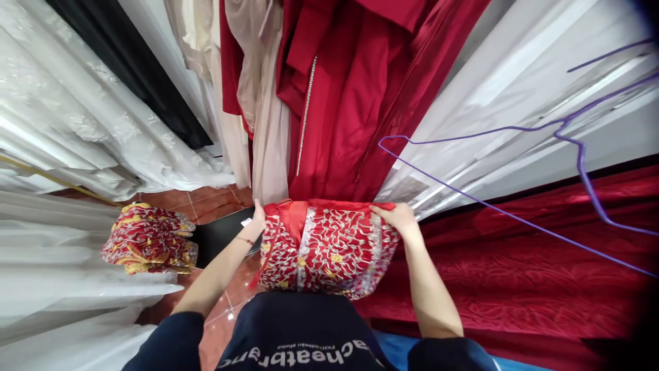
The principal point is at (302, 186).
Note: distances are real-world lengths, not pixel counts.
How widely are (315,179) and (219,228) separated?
2.601ft

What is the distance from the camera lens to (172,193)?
1.89m

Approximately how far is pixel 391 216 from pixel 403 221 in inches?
0.99

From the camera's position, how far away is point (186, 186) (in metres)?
1.77

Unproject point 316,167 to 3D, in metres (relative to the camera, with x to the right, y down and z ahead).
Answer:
(0.056, -0.103, 0.670)

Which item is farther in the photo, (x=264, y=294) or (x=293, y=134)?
(x=293, y=134)

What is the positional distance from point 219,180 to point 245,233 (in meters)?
1.81

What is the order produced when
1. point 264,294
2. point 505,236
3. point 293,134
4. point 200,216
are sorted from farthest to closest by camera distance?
1. point 200,216
2. point 293,134
3. point 264,294
4. point 505,236

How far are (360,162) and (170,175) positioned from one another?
183.9 cm

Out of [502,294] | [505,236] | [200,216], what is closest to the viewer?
[502,294]

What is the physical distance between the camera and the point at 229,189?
1.87 metres

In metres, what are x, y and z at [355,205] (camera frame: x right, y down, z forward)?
(0.149, 0.071, 0.454)

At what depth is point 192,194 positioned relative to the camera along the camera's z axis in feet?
6.26

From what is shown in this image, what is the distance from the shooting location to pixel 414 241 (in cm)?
32.1

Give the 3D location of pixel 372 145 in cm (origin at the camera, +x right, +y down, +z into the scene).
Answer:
(22.8, -17.7, 53.3)

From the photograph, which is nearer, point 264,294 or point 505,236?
point 505,236

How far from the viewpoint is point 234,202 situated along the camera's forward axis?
1746mm

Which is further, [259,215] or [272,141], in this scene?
[272,141]

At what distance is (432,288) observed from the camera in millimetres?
291

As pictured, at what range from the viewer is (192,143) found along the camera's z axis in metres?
1.48

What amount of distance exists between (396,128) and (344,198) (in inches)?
18.08

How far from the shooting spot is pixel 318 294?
1.821ft

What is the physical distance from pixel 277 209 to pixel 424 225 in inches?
24.28
